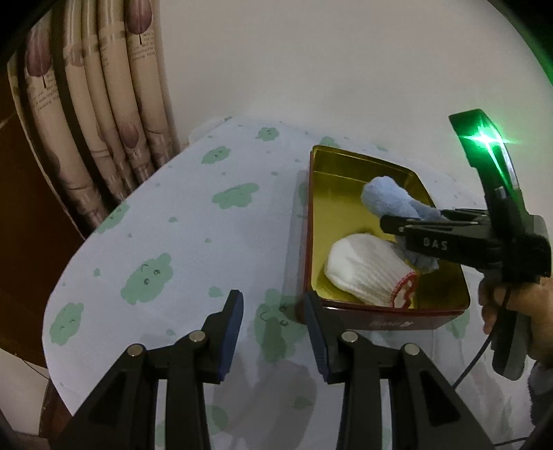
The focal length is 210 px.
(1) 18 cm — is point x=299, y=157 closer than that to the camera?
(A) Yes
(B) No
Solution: (B) No
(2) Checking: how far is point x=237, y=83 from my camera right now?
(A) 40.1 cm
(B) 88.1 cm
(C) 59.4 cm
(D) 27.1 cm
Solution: (A) 40.1 cm
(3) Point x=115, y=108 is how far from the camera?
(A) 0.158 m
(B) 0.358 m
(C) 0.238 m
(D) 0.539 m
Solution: (B) 0.358 m
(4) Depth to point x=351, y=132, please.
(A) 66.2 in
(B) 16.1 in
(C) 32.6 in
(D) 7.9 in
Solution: (B) 16.1 in
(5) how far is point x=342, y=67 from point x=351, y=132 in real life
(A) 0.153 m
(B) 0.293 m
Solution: (A) 0.153 m
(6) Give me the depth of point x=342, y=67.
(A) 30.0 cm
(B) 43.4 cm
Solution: (A) 30.0 cm
